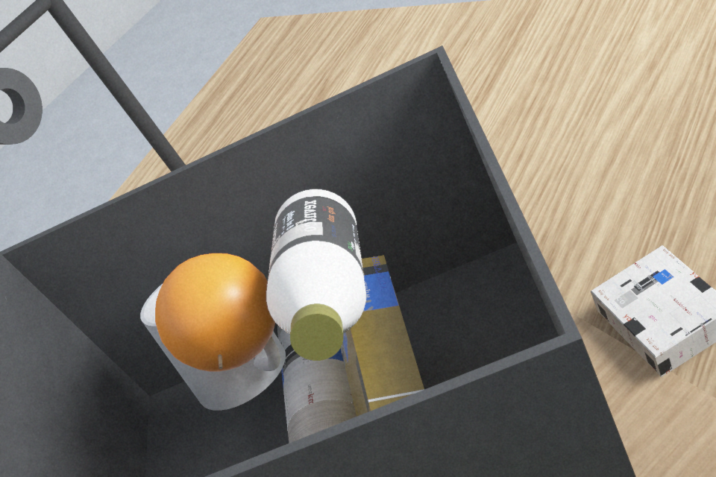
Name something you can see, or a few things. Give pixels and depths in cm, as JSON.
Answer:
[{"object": "bottle", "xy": [315, 273], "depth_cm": 49.4}]

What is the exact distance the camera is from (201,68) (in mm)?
3306

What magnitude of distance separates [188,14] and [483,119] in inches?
121.07

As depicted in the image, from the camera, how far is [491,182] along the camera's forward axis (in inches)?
28.05

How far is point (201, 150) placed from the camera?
3.648ft

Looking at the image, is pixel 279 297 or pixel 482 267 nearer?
pixel 279 297

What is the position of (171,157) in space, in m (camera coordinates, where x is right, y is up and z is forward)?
(-0.203, 0.088, 0.906)

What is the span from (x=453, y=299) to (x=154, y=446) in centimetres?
30.9

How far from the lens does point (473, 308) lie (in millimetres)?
731

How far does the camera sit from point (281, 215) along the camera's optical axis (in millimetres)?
596

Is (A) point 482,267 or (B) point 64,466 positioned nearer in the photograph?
(B) point 64,466

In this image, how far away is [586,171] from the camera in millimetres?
793

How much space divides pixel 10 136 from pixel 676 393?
602mm

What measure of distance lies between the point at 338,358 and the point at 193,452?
17.5 cm

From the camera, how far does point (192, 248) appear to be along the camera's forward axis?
2.331 ft

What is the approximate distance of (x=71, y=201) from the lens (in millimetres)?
3007

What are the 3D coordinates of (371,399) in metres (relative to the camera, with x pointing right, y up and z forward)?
(0.009, -0.107, 0.554)

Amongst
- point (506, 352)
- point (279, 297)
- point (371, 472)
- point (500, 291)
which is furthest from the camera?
point (500, 291)
